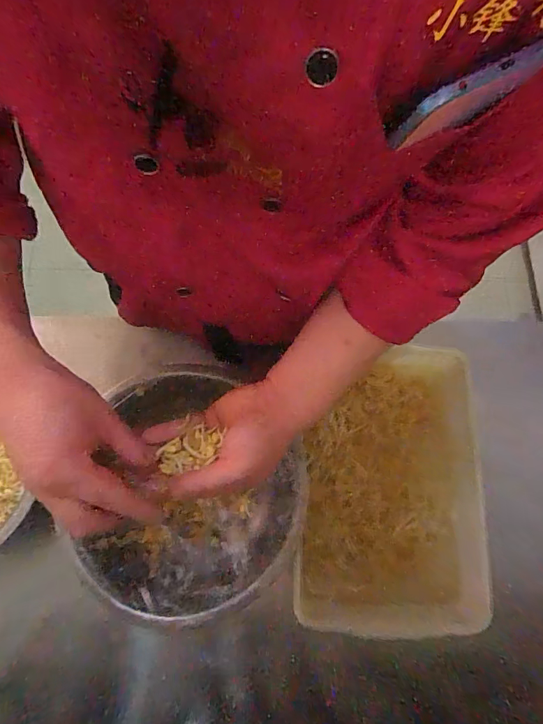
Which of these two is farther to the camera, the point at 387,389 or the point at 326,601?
the point at 387,389

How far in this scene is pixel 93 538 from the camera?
1.429 ft

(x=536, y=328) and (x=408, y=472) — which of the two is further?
(x=408, y=472)

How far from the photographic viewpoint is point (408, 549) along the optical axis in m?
0.485

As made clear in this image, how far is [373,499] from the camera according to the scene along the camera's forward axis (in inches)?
20.22

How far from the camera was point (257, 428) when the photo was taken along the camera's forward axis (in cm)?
36.8

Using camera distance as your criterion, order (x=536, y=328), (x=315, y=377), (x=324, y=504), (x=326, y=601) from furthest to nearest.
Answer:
(x=324, y=504) > (x=326, y=601) > (x=536, y=328) > (x=315, y=377)

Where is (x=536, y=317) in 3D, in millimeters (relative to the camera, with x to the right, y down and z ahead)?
(276, -46, 411)

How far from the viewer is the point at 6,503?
474 mm

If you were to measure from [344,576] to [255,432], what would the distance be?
247 mm

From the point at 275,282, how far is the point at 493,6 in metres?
0.244

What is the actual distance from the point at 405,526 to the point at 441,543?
43 mm

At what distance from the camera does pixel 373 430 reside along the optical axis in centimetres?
53.7

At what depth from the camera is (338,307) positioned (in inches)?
13.71

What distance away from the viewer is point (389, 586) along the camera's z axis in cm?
46.9

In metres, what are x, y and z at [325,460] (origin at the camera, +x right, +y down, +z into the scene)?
(0.072, 0.132, 0.526)

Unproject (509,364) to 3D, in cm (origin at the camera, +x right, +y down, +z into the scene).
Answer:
(27.0, 0.3, 44.8)

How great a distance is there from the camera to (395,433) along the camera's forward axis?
0.543 metres

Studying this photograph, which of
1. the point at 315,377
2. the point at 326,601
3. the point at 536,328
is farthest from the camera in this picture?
the point at 326,601

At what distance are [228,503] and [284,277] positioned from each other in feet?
0.976

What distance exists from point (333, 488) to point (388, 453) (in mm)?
89

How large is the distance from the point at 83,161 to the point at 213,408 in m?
0.253

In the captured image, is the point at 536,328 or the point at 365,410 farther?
the point at 365,410
